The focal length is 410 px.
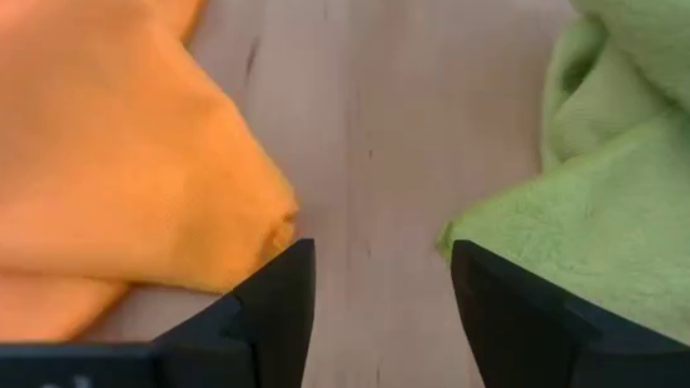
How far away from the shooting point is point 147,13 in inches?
6.78

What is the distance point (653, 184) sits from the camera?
166 mm

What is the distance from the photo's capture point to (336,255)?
6.70 inches

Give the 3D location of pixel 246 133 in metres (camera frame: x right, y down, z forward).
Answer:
(-0.040, -0.025, 0.166)

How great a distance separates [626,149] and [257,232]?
0.153 metres

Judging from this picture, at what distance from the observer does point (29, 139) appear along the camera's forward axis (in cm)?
15.4

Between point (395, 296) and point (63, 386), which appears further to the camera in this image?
point (395, 296)

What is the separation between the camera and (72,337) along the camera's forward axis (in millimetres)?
147

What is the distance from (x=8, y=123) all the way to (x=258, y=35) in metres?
0.121

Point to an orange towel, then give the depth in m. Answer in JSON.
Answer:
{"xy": [94, 158], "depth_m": 0.160}

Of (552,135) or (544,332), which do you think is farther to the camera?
(552,135)

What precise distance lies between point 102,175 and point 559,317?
0.162m

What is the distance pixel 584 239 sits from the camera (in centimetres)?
16.3

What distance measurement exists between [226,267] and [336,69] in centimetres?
11.7

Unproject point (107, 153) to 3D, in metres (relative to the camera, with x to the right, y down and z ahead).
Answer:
(-0.095, -0.016, 0.162)

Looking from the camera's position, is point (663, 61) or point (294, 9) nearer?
point (663, 61)

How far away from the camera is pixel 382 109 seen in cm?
20.2

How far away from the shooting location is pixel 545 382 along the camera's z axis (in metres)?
0.068

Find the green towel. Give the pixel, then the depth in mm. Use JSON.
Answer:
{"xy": [619, 208], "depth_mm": 165}
